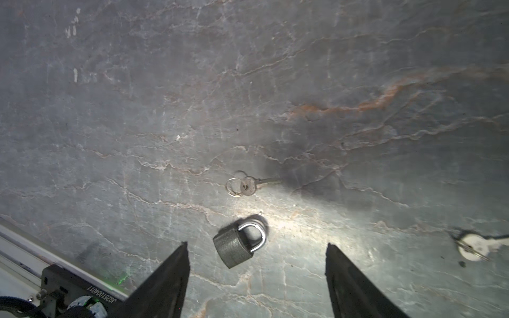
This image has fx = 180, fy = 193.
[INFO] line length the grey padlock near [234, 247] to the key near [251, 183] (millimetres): 59
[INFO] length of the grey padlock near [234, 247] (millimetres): 52
